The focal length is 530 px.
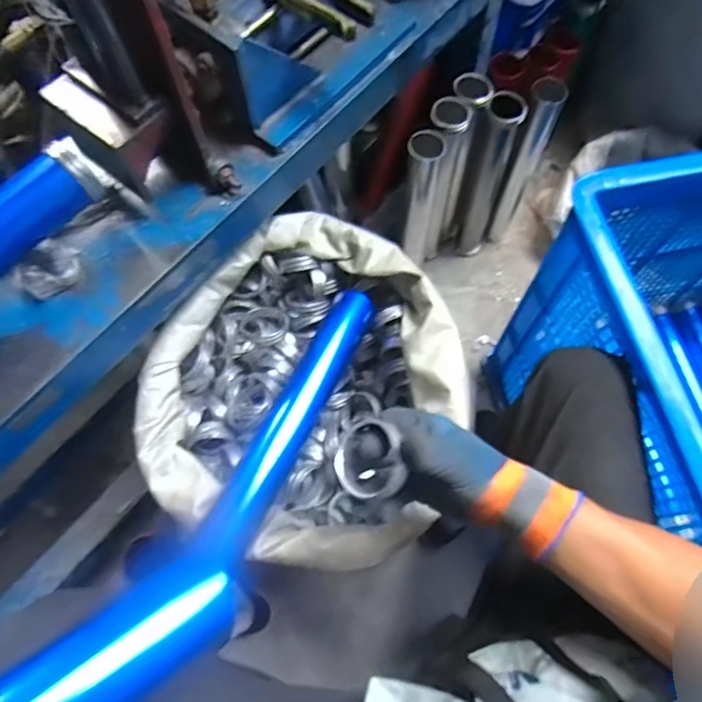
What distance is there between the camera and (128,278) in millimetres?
526

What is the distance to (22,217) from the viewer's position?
51.2 centimetres

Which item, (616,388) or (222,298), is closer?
(616,388)

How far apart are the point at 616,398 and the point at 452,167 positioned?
509 millimetres

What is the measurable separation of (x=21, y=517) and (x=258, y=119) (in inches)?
30.75

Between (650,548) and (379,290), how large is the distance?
1.282ft

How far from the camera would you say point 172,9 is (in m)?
0.50

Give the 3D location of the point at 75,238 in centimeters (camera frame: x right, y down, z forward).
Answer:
(-26.7, -10.9, 53.6)

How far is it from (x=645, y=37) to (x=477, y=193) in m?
0.48

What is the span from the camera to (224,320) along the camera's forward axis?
2.159 feet

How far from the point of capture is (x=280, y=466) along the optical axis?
0.56 metres

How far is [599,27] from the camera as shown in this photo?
3.584ft

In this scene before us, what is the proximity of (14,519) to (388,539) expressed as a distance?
72.8 centimetres

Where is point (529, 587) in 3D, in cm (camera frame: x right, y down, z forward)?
(16.7, 22.1, 47.4)

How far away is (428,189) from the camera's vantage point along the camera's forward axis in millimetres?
868

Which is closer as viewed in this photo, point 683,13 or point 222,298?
point 222,298

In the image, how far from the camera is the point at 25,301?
1.673ft

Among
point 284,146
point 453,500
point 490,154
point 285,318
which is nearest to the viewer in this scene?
point 453,500

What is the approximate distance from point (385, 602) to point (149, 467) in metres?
0.56

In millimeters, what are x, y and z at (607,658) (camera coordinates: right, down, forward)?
(216, 258, 420)

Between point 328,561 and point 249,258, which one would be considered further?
point 249,258

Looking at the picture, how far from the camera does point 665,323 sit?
3.021 ft

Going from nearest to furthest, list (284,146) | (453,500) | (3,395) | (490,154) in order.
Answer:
(453,500), (3,395), (284,146), (490,154)
